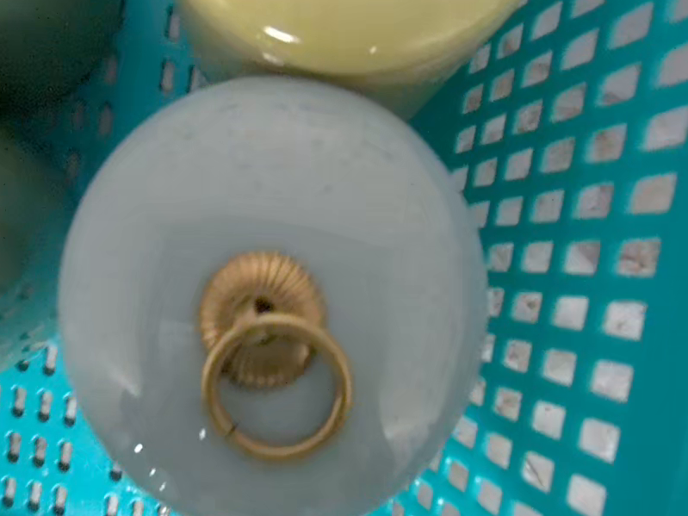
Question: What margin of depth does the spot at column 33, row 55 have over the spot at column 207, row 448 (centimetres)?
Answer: 5.0

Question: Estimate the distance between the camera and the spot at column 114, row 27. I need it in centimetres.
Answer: 17.9

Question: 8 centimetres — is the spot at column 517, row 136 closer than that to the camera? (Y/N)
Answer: N

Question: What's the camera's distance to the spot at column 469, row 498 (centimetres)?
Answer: 14.7

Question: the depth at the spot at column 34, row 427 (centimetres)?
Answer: 17.6

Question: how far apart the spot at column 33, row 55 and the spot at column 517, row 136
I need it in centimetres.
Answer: 12.4

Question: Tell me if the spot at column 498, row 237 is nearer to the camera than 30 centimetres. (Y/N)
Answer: Y

